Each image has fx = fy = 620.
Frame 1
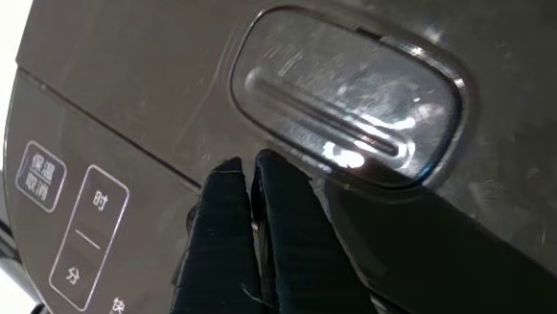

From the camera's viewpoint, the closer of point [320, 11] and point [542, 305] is point [542, 305].
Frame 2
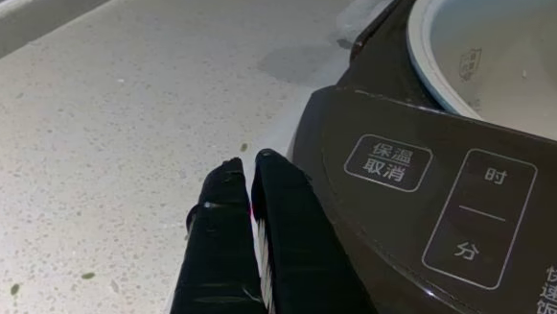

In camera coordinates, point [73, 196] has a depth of 43.4 cm.
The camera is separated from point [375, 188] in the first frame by 14.6 cm.
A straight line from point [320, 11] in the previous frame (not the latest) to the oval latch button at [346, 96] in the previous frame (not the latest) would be 2.3 cm long.
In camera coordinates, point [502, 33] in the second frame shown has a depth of 38.5 cm.
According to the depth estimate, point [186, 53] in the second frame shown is 59.5 cm from the camera.
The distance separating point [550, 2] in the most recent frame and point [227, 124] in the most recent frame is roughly 24.5 cm.
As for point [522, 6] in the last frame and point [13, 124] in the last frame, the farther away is point [13, 124] in the last frame.
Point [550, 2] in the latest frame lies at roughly 38.5 cm from the camera.
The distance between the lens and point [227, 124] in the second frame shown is 51.3 cm.
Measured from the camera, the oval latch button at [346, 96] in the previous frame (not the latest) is 14.9 cm away.
